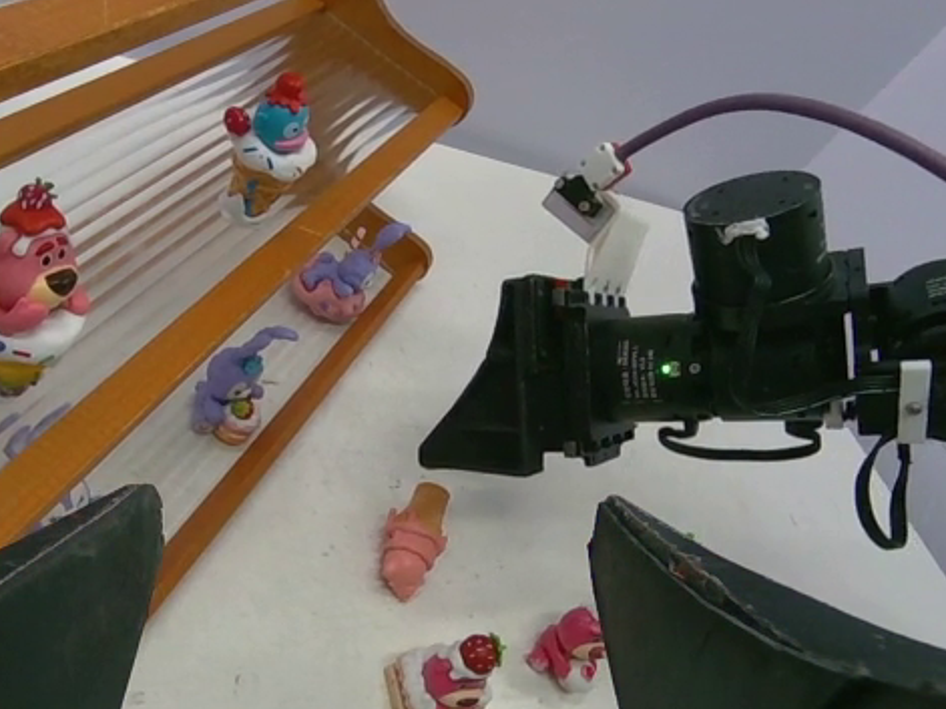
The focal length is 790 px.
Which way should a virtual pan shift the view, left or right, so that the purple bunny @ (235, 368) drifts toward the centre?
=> Left
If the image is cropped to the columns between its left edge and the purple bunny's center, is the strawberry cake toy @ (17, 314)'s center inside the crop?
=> Yes
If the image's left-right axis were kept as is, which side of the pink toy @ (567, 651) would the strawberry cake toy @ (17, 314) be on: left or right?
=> Left
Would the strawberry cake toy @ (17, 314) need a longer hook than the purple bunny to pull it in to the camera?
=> No
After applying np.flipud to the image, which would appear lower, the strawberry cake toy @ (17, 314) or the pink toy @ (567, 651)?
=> The strawberry cake toy
